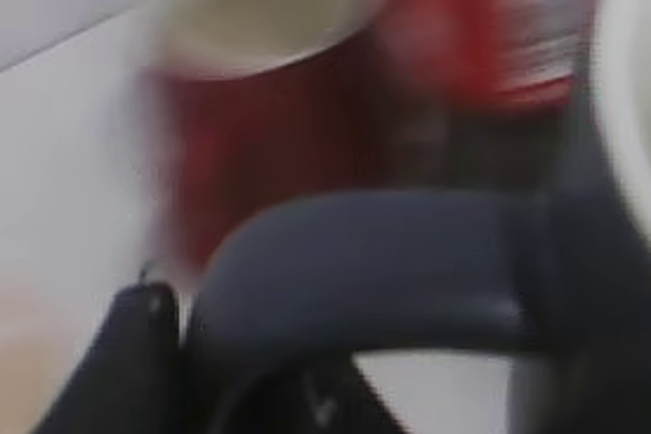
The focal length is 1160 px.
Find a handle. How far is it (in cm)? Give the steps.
Position in the image: (392, 270)
Endpoints: (194, 423), (526, 198)
Size in the image = sqrt((526 - 194)^2 + (423 - 198)^2) = 401 px
True size: about 3.4 cm
Depth = focal length * true size / size in the image = 1160 * 3.4 / 401 = 9.8 cm
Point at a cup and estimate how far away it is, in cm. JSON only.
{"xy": [272, 104], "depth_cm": 34.6}
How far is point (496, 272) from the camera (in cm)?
8.9
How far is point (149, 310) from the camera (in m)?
0.109
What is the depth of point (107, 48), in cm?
48.5
